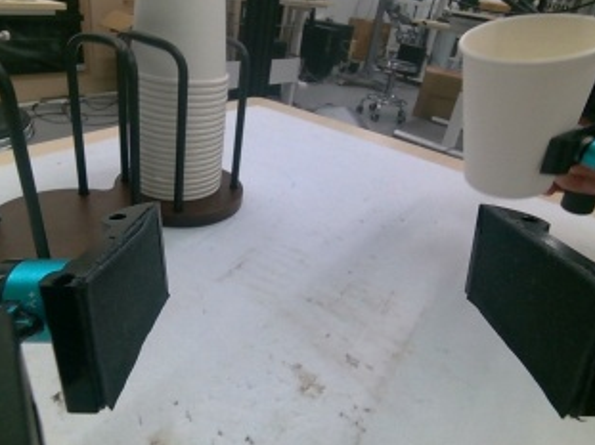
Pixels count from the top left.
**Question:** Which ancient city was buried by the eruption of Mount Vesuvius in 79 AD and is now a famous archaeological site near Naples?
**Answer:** Pompeii

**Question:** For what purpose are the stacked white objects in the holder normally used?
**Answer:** Holding beverages for drinking

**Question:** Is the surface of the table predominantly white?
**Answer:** Yes, the surface of the table is predominantly white.

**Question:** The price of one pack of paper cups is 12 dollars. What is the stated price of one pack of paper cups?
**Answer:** 12 dollars

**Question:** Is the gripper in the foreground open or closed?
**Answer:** The gripper is open.

**Question:** i need the depth for the held cup @ 528,98
**Answer:** Estimated at 220 millimeters.

